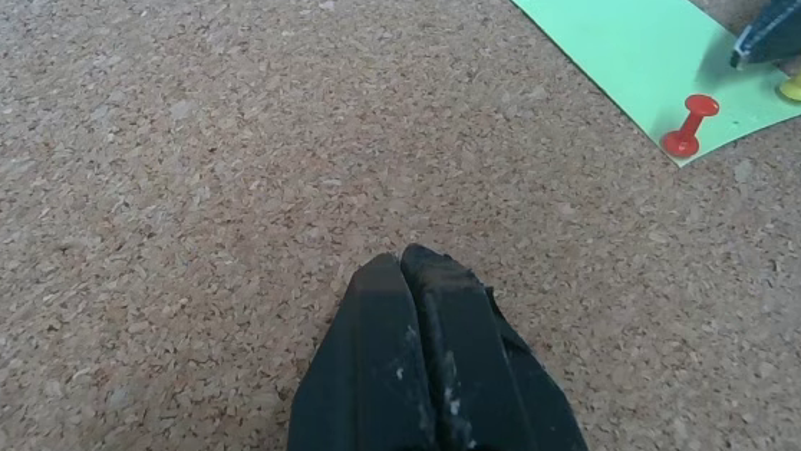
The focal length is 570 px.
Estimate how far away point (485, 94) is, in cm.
13.7
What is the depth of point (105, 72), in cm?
13.4
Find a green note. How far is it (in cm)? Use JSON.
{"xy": [636, 36], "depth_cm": 15.4}
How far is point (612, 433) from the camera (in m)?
0.09
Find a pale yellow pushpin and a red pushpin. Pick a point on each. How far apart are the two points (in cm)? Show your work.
Pale yellow pushpin: pixel (798, 89), depth ≈ 13.9 cm
Red pushpin: pixel (681, 141), depth ≈ 12.7 cm
Gap across the image ≈ 4.0 cm
Depth gap = 13.9 - 12.7 = 1.2 cm
Distance = √(gap across the image² + depth gap²) = √(4.0² + 1.2²) = 4.2 cm
